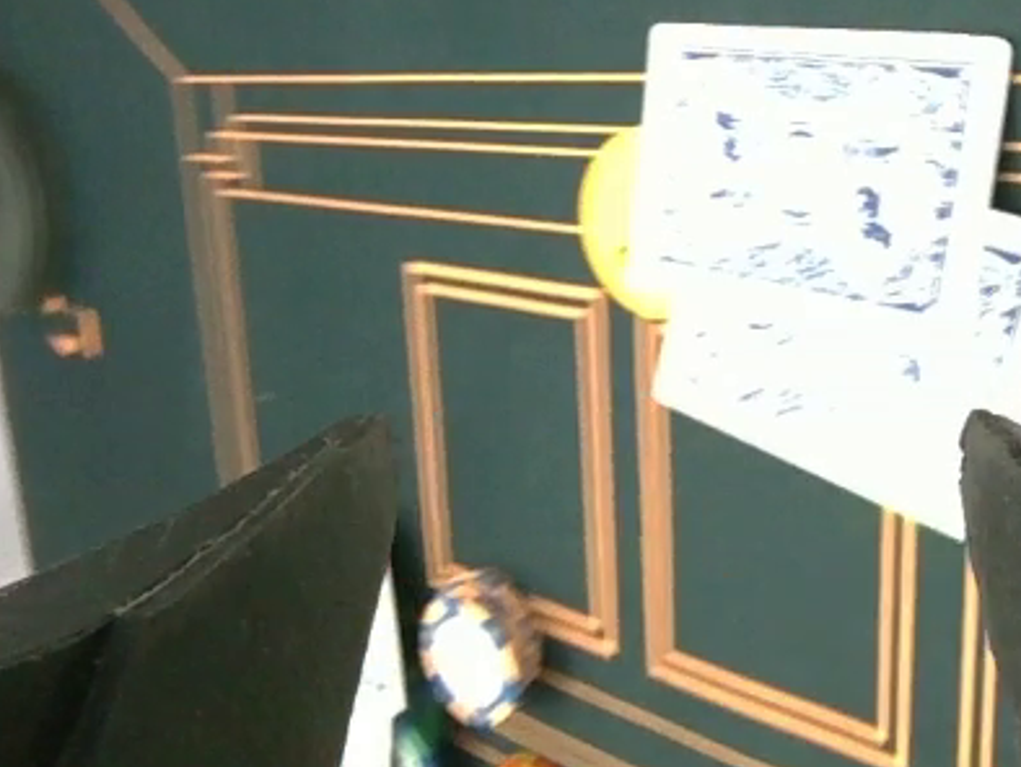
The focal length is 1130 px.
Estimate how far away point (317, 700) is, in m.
0.12
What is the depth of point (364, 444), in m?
0.13
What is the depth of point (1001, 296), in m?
0.22
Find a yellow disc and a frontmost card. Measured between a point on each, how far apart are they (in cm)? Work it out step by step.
Yellow disc: at (610, 177), depth ≈ 28.4 cm
Frontmost card: at (825, 130), depth ≈ 24.2 cm
Offset in the image plane ≈ 4.9 cm
Depth offset = 28.4 − 24.2 = 4.2 cm
Distance = √(offset in the image plane² + depth offset²) = √(4.9² + 4.2²) = 6.5 cm
